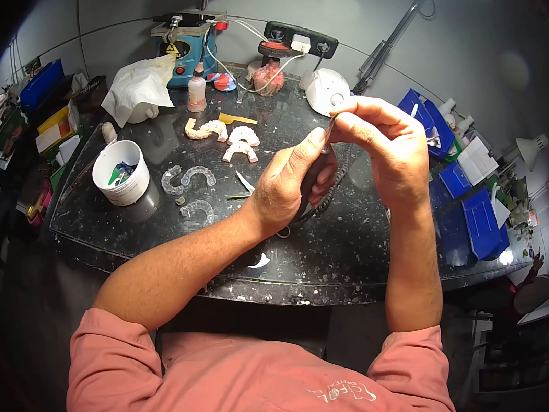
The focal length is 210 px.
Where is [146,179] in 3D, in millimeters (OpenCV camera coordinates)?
(-214, -44, 303)

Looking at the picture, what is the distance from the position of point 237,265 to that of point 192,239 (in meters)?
0.100

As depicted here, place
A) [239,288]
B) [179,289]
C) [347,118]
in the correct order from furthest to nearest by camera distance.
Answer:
[239,288] → [179,289] → [347,118]

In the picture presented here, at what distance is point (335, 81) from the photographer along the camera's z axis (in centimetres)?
45.6

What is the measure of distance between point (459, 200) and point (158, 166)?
33.19 inches

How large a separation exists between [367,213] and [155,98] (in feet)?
1.528

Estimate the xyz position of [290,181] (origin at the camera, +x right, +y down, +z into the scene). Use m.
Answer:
(0.014, -0.022, 0.188)

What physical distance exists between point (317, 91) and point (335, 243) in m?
0.366

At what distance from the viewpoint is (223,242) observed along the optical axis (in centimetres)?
21.6

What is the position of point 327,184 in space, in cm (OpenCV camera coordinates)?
(5.8, -2.3, 22.6)

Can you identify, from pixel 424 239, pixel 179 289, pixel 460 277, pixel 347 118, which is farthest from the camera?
pixel 460 277

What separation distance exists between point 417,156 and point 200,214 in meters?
0.300

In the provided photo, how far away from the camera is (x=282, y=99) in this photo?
491mm

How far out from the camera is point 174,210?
30.9 centimetres

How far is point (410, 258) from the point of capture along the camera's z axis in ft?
0.681

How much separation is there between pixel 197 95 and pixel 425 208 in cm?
44.0

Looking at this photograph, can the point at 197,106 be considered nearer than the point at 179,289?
No

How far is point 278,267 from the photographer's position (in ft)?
1.020

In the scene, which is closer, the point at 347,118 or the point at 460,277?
the point at 347,118

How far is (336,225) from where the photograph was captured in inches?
14.28

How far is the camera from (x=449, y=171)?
1.609 ft

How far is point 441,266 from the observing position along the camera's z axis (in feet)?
1.242

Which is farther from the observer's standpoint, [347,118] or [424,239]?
[424,239]
